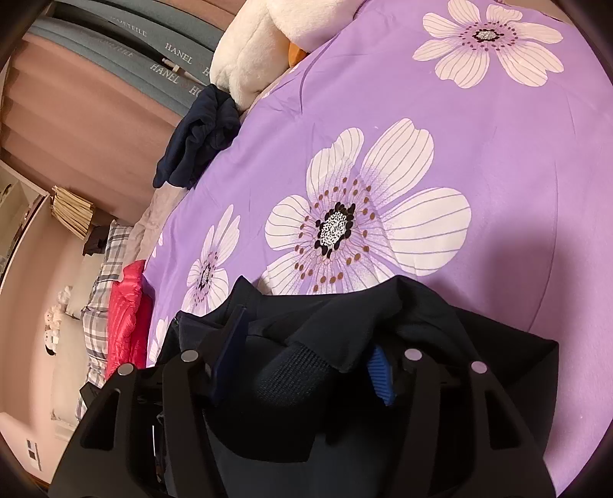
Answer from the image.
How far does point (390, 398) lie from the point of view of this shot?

61 mm

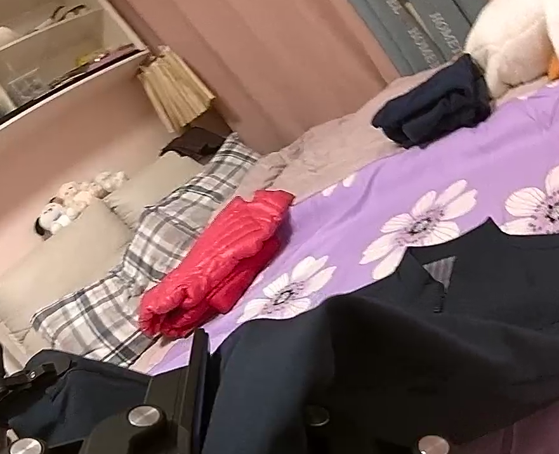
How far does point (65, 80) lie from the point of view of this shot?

1577 mm

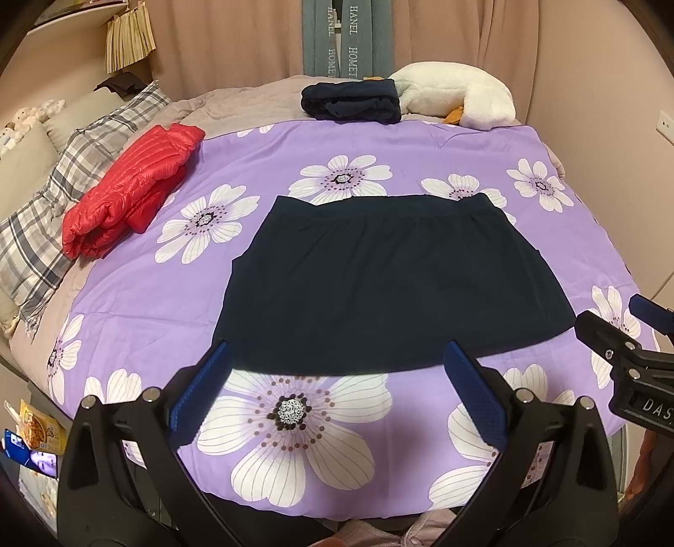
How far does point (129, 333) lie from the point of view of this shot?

345 mm

